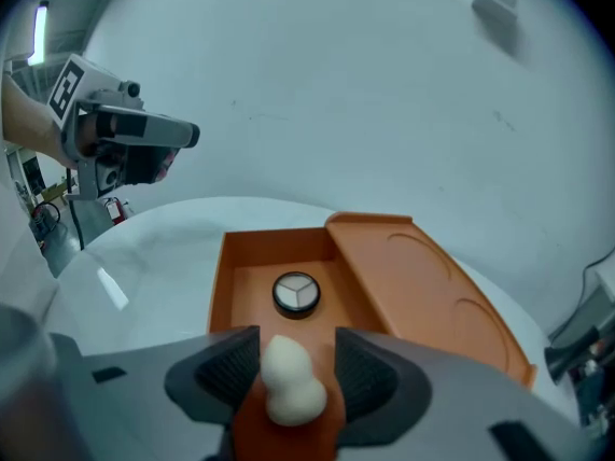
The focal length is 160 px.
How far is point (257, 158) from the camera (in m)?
0.384
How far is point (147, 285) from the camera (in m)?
0.157
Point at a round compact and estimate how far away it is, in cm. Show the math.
Position in the image: (296, 294)
Edge pixels: (273, 295), (319, 295)
Size in the image = 319 − 273 = 46 px
Real size ≈ 4.6 cm
Depth = focal length × real size ÷ size in the image = 160 × 4.6 ÷ 46 = 16.0 cm
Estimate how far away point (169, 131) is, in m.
0.107
